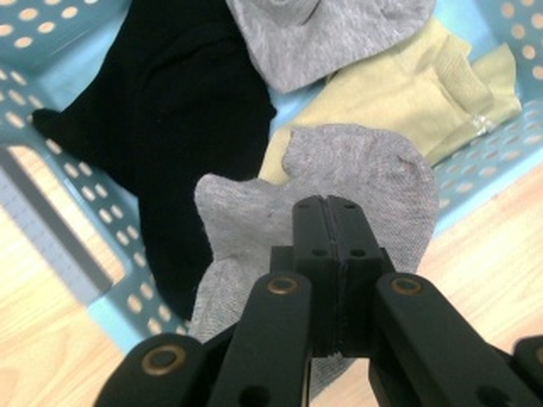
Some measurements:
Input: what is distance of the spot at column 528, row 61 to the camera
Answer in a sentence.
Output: The spot at column 528, row 61 is at a depth of 9.0 inches.
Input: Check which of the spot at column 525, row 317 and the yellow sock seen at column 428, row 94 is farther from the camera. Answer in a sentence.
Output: Of the two, the spot at column 525, row 317 and the yellow sock seen at column 428, row 94, the farther is the spot at column 525, row 317.
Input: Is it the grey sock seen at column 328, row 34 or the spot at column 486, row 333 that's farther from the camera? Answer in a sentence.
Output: Checking the grey sock seen at column 328, row 34 against the spot at column 486, row 333, the farther from the camera turns out to be the spot at column 486, row 333.
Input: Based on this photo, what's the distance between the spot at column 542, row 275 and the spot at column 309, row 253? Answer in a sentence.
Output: The distance separating the spot at column 542, row 275 and the spot at column 309, row 253 is roughly 10.8 inches.
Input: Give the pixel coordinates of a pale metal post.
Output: This image doesn't seem to have a pale metal post in it.
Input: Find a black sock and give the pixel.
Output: column 175, row 111
